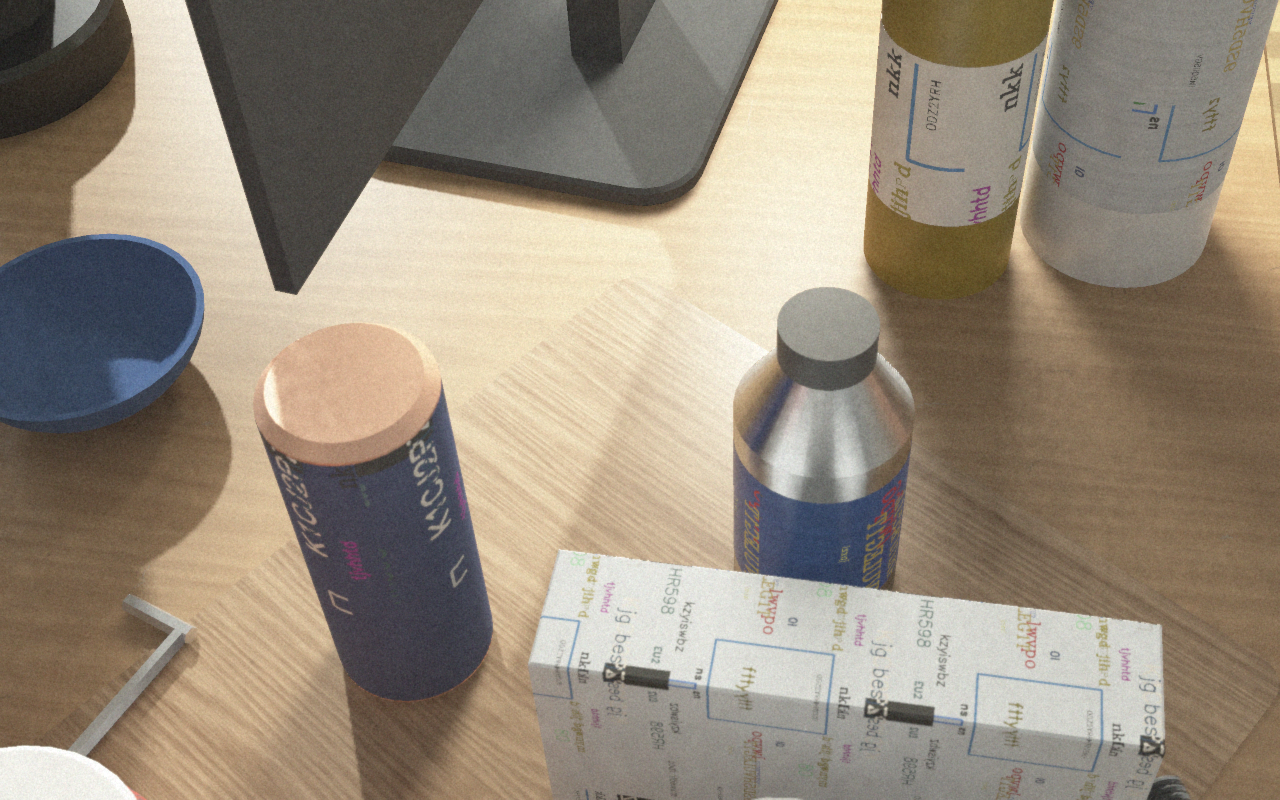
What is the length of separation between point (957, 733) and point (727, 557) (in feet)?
0.514

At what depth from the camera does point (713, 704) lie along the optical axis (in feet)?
1.427

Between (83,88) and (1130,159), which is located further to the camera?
(83,88)

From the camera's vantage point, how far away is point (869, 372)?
1.547 ft

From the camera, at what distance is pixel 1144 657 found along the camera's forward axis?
0.429m

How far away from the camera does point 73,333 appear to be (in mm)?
651

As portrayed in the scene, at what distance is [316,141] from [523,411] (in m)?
0.143

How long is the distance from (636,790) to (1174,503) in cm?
22.8

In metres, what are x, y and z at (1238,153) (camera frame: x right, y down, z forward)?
(0.259, -0.107, 0.694)

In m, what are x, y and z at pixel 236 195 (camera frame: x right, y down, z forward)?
(-0.178, -0.090, 0.708)

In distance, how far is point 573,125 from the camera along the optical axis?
0.713m

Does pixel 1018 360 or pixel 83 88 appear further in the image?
pixel 83 88

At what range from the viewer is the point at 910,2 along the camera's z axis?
21.71 inches

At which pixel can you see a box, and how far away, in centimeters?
(832, 691), 42.7 centimeters

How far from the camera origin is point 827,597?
44.6 cm

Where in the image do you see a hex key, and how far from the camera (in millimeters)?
(143, 675), 540 millimeters

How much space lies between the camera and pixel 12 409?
2.023ft

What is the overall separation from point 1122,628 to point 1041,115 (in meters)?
0.258

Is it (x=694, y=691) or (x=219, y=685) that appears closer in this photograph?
(x=694, y=691)
